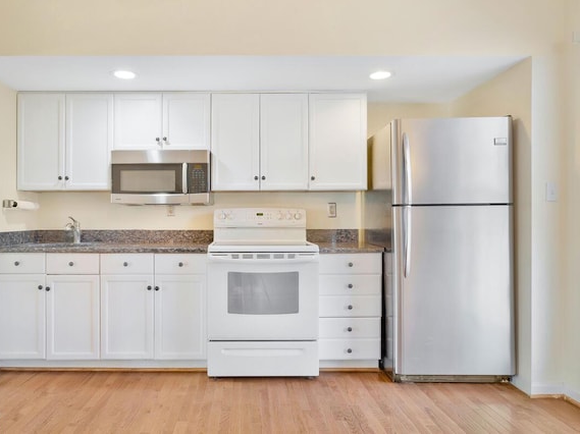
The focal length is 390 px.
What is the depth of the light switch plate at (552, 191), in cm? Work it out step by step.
Endpoints: (551, 182), (551, 201)
Real size ≈ 12.4 cm
Size in the image = 201 - 182 = 19 px
Depth = focal length * real size / size in the image = 390 * 12.4 / 19 = 254.5 cm
